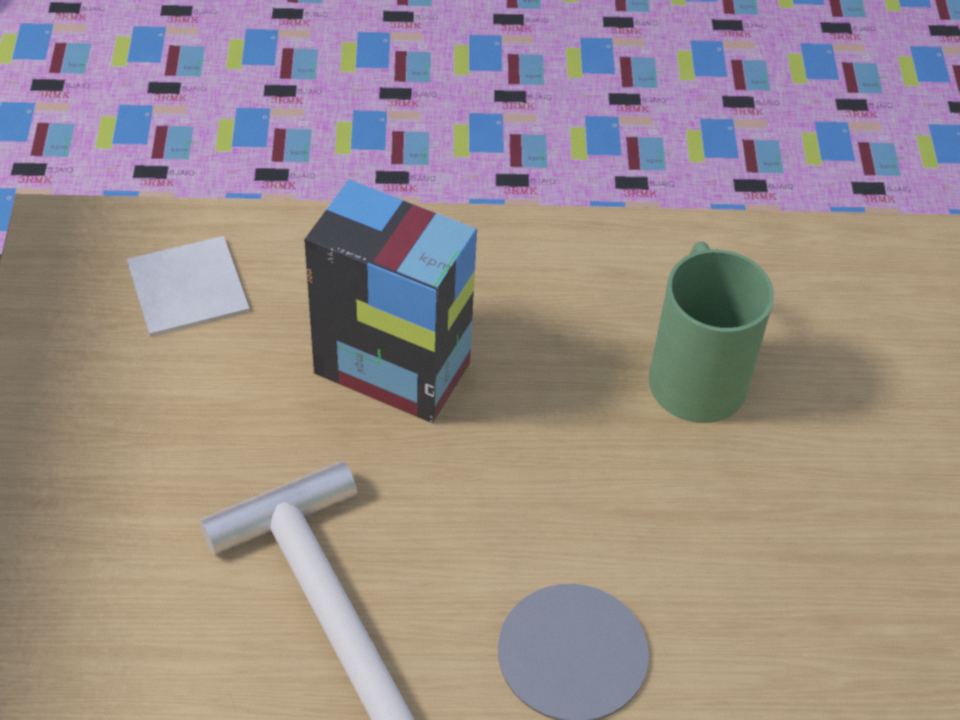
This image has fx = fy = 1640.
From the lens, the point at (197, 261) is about 131 centimeters away.
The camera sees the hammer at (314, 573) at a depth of 112 centimeters.
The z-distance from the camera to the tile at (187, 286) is 130 centimeters.
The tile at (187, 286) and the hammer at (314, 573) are 29 centimeters apart.
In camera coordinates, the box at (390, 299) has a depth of 114 centimeters.
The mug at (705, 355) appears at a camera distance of 118 centimeters.
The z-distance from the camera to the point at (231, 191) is 240 centimeters.
